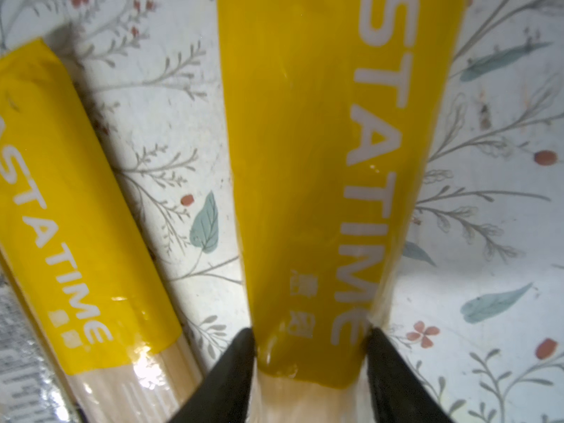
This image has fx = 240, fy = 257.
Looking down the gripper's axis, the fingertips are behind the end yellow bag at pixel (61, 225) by 4 cm.
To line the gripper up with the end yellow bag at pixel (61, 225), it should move 12 cm left and 3 cm up.
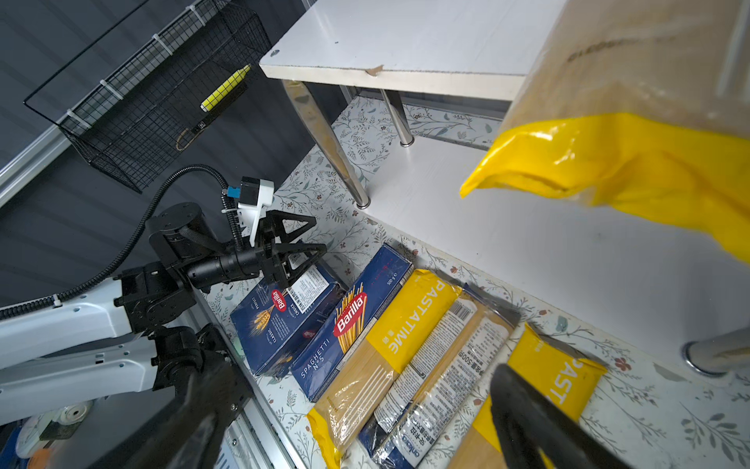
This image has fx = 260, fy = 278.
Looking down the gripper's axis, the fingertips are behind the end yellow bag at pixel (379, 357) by 22 cm.
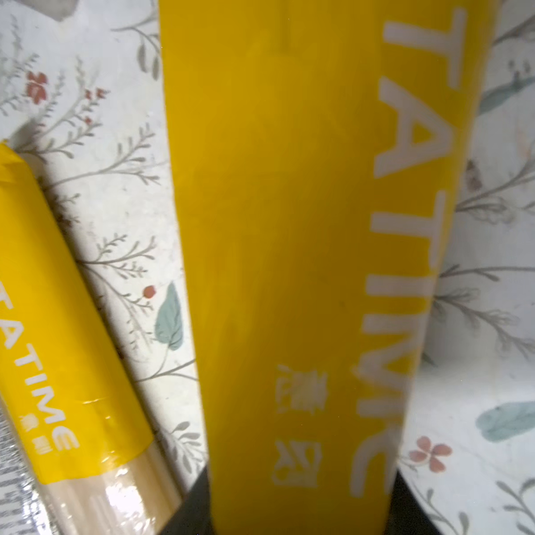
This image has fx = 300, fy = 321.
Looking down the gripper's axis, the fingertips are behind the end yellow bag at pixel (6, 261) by 6 cm.
